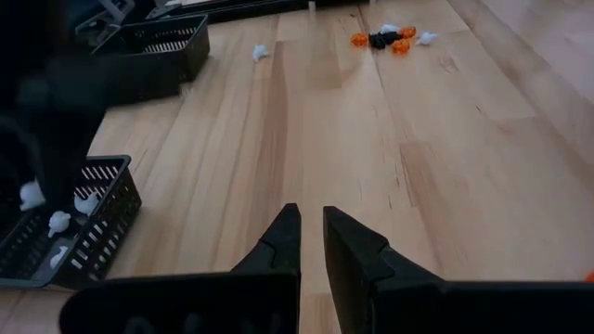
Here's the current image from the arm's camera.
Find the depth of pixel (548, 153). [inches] About 10.0 in from the camera.
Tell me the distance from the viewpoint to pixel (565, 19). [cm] The depth is 39.1 cm.
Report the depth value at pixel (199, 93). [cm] Somewhere near 40.8 cm.
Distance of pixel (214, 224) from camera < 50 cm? Yes
